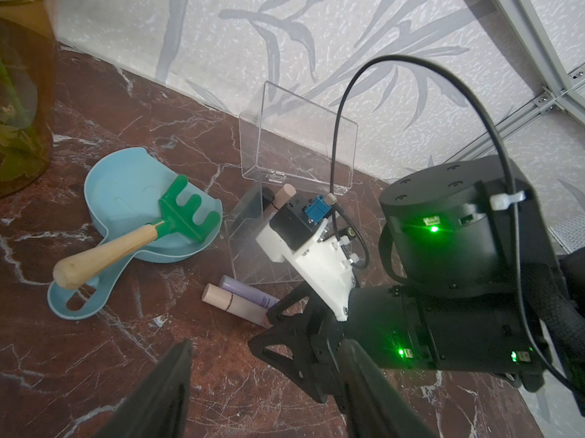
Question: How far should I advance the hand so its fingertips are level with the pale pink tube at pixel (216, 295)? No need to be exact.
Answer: Approximately 0.14 m.

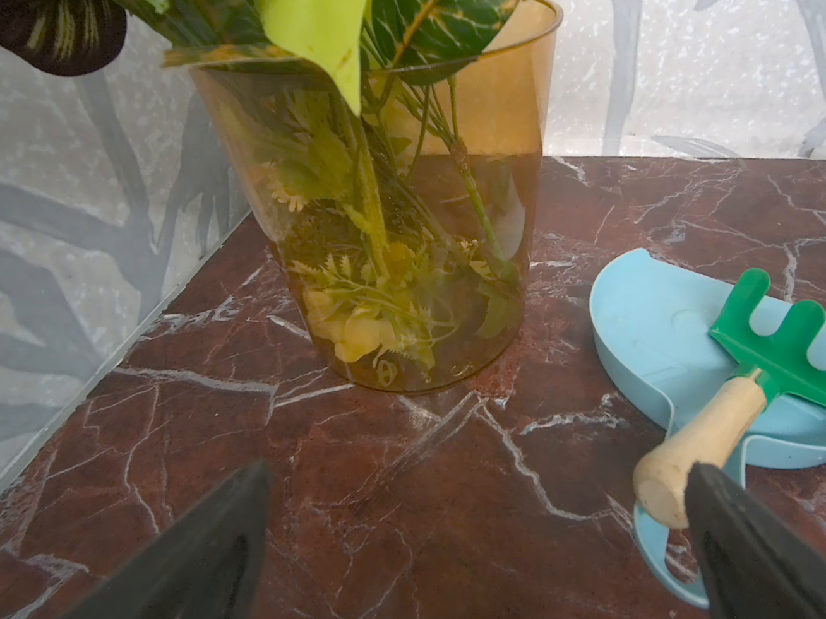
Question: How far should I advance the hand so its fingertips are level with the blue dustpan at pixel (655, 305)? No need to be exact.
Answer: Approximately 0.17 m.

